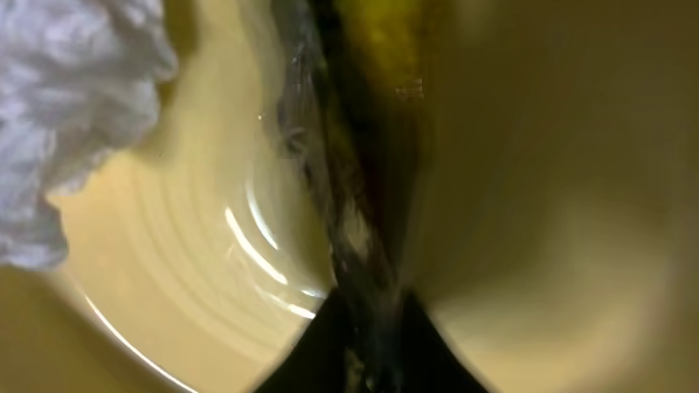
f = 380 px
What is the depth gap between the gripper fingertips and the white tissue, along the approach direction only in metres? Format: JSON Answer: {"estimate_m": 0.008}
Do we move right or left to line up with the white tissue? Format: JSON Answer: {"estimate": "left"}
